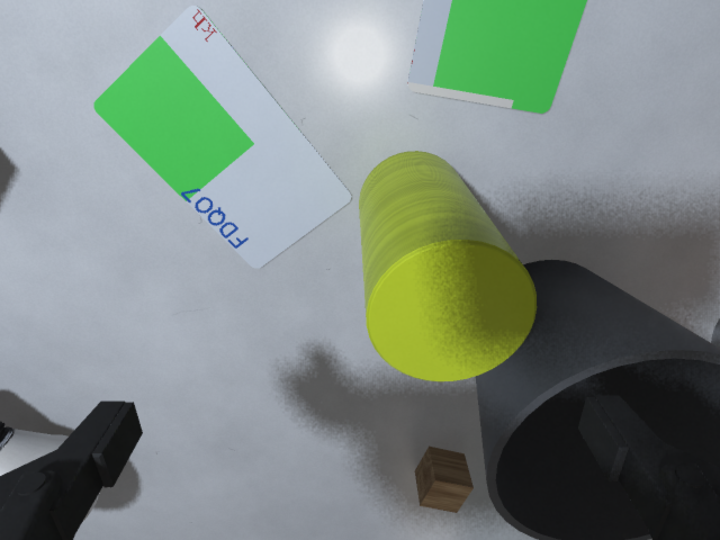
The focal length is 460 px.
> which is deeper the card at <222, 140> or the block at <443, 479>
the block
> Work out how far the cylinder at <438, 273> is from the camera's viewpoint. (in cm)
10.8 cm
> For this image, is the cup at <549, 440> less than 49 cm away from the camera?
yes
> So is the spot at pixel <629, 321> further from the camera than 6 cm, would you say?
yes
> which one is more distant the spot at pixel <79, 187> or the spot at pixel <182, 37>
the spot at pixel <79, 187>
